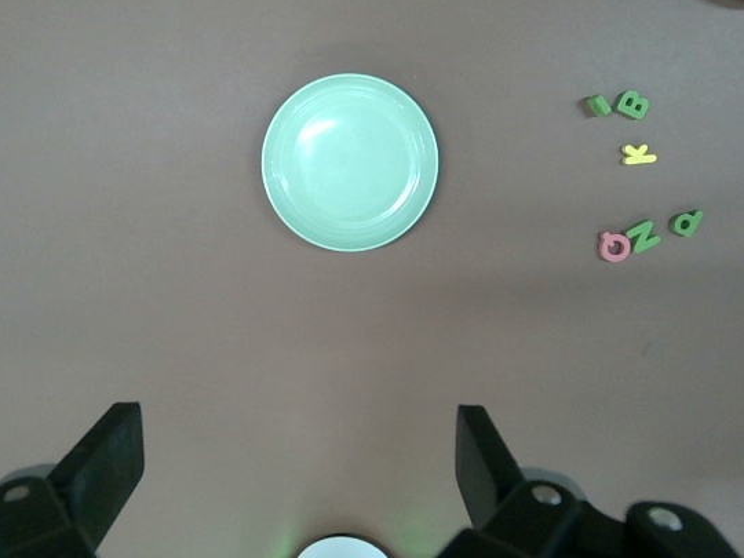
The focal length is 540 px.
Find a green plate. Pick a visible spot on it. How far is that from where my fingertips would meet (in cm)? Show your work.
Where the fingertips would meet: pixel (298, 435), depth ≈ 16.4 cm
Green plate: pixel (350, 150), depth ≈ 62.1 cm
Forward = object depth − fingertip depth = 62.1 − 16.4 = 45.7 cm
Right of the fingertips ≈ 3.2 cm
Down from the fingertips ≈ -15.8 cm
Distance = √(forward² + right² + down²) = √(45.7² + 3.2² + (-15.8)²) = 48.5 cm
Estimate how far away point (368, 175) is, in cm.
62.4
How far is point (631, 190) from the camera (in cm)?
61.1
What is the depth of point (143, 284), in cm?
67.1
